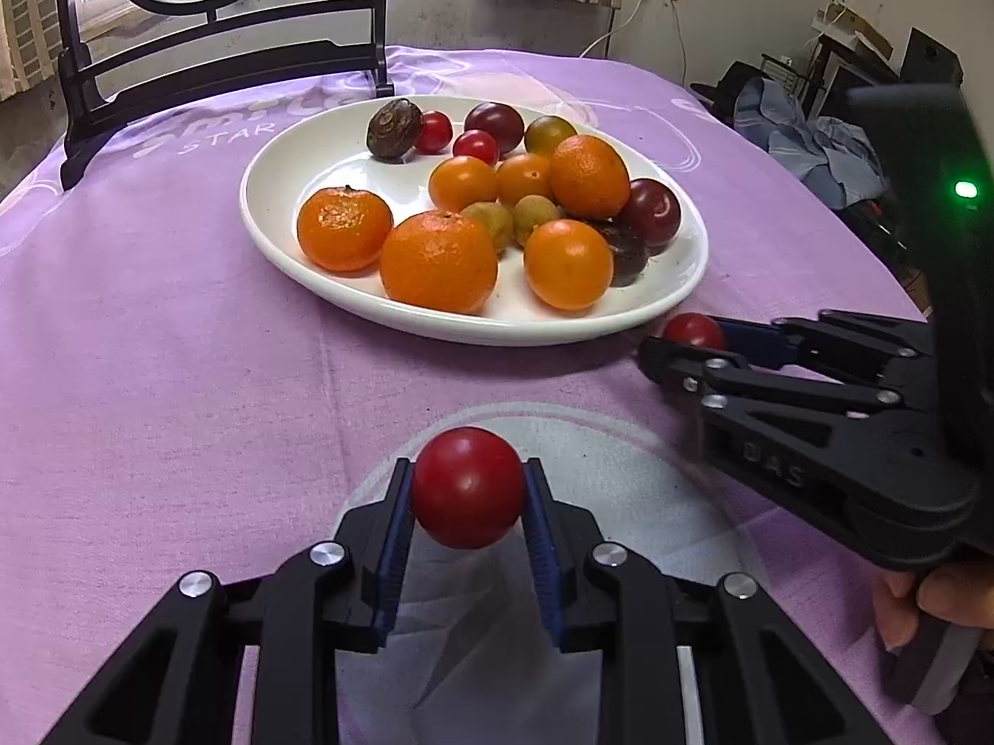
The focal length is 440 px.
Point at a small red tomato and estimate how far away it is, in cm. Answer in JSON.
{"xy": [468, 489], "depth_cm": 10.1}
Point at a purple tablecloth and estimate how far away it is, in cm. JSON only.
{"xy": [118, 381], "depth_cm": 14.9}
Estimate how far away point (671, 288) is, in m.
0.173
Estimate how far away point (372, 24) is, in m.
0.323
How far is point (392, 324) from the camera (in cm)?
14.5
